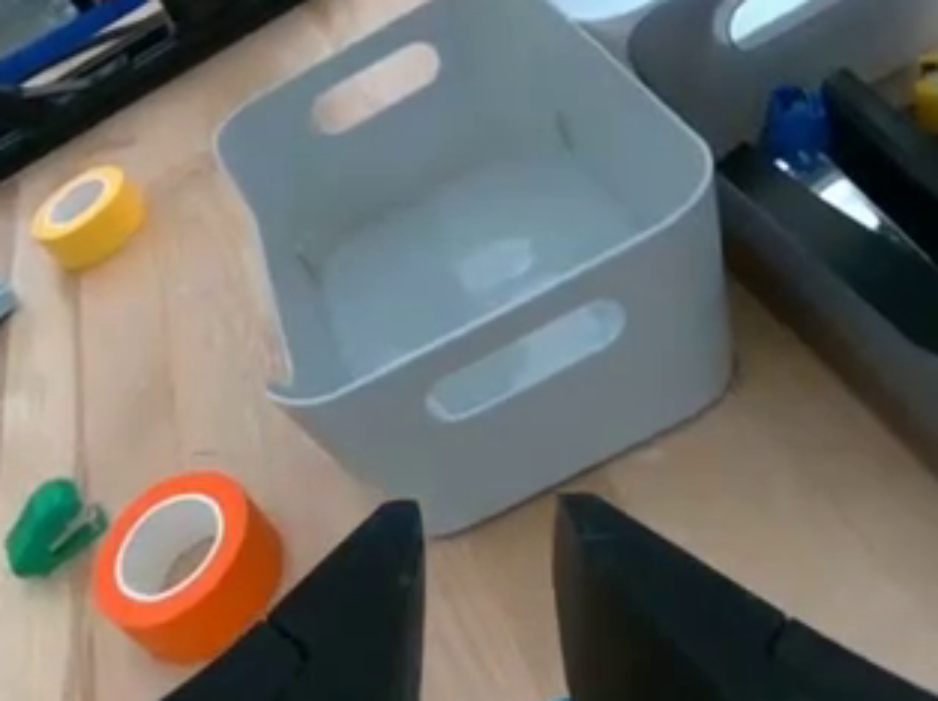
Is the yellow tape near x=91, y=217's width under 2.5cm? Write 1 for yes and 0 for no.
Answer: 0
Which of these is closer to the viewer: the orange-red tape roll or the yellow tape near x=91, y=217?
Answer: I'd say the orange-red tape roll.
